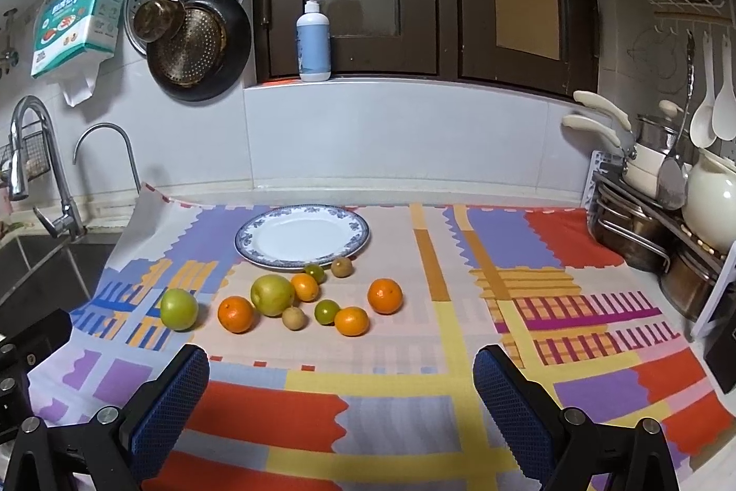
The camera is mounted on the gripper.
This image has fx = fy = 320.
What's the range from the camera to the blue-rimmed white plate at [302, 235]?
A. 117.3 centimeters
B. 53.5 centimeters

B

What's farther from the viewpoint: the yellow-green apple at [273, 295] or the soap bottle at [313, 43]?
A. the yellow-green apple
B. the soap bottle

B

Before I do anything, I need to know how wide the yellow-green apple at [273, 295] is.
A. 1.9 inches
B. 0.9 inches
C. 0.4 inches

A

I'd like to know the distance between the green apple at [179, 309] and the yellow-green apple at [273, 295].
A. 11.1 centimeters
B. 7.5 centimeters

A

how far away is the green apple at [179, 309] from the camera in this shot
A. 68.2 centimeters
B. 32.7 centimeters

B

